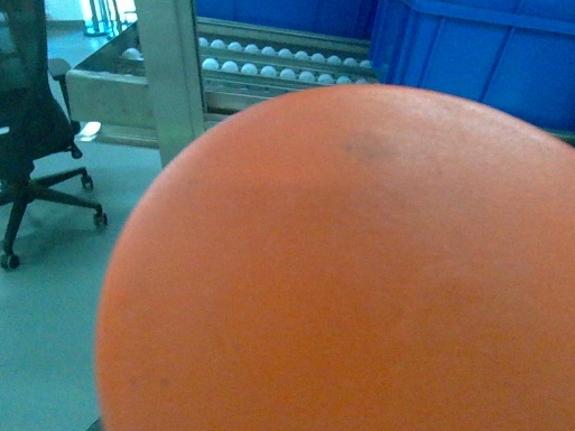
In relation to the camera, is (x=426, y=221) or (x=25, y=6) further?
(x=25, y=6)

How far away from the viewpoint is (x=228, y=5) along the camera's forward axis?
1046 mm

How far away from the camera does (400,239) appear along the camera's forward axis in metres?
0.063

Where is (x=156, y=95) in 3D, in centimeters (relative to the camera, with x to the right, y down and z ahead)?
(-16.9, -15.5, 57.6)

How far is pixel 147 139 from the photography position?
652 mm

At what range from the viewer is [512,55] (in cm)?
65.8

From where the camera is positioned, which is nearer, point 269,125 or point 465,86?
point 269,125

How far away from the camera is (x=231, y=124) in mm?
81

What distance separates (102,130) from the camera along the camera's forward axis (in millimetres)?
668

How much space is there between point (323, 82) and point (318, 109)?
2.631 feet

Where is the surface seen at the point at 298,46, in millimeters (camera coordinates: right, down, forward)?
(25, -389, 1026)

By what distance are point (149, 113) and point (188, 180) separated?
607 mm

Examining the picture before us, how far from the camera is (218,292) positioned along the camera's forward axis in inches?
2.38

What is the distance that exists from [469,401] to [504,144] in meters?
0.045

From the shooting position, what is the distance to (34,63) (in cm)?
152.0

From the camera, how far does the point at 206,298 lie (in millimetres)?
60

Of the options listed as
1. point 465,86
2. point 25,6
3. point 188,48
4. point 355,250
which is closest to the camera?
point 355,250

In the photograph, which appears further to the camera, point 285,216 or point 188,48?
point 188,48

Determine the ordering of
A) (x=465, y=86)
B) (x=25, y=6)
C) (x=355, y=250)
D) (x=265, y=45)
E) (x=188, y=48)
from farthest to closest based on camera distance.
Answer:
(x=25, y=6), (x=265, y=45), (x=465, y=86), (x=188, y=48), (x=355, y=250)

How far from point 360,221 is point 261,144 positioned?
22mm

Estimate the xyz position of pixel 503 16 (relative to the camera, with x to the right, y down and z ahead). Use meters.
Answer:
(0.301, -0.279, 0.621)

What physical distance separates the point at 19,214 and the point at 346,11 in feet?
4.896

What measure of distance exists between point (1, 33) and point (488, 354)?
68.78 inches
